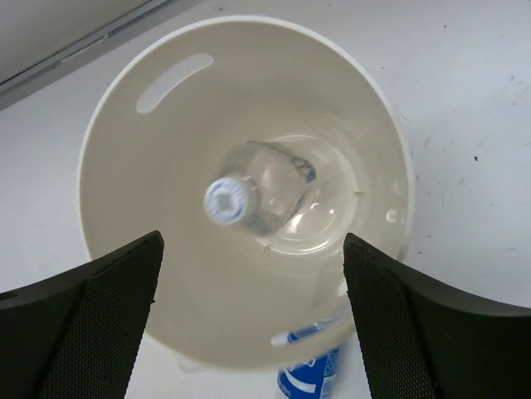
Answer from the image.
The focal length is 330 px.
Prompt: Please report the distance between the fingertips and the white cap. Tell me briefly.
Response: Close to 65 millimeters.

